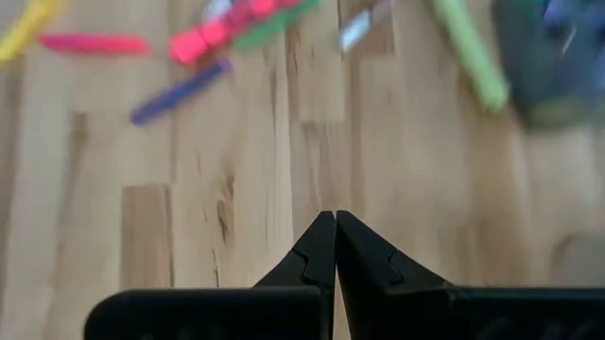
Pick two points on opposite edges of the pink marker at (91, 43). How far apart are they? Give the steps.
Actual span ≈ 9.2 cm
Endpoints: (40, 42), (147, 45)
Span in pixels = sqrt((147 - 40)^2 + (45 - 42)^2) = 107 px
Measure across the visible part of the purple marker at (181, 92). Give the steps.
Actual span ≈ 9.1 cm
Endpoints: (131, 122), (230, 64)
Span in pixels = sqrt((230 - 131)^2 + (122 - 64)^2) = 115 px
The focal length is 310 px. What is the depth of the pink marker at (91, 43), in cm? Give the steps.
Distance = focal length * actual span / span in pixels = 310 * 9.2 / 107 = 26.7 cm
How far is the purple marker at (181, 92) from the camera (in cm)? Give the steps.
Distance = focal length * actual span / span in pixels = 310 * 9.1 / 115 = 24.5 cm
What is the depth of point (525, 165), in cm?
22.5
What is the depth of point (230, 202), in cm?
23.0
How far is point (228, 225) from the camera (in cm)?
22.8
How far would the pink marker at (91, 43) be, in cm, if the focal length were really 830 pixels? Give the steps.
Distance = focal length * actual span / span in pixels = 830 * 9.2 / 107 = 71.4 cm
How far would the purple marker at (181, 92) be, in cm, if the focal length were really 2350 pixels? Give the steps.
Distance = focal length * actual span / span in pixels = 2350 * 9.1 / 115 = 186.0 cm
